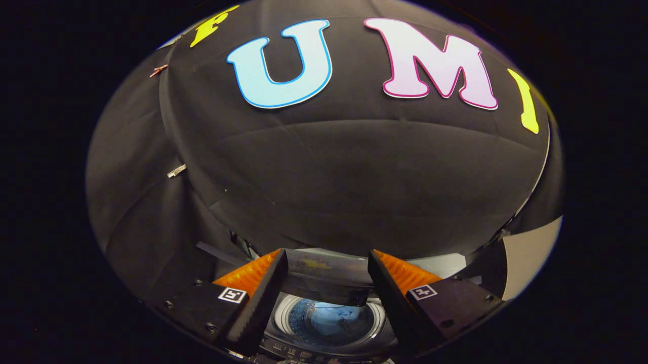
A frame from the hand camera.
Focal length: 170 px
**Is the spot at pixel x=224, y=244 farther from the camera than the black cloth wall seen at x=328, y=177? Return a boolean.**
True

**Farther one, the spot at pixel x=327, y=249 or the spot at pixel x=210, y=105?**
The spot at pixel x=327, y=249.

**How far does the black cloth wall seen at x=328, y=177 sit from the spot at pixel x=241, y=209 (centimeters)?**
52.2 cm.

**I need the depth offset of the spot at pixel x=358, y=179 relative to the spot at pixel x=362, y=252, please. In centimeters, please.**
-29.3 cm.

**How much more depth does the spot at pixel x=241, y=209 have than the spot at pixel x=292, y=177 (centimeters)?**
20.5 cm.

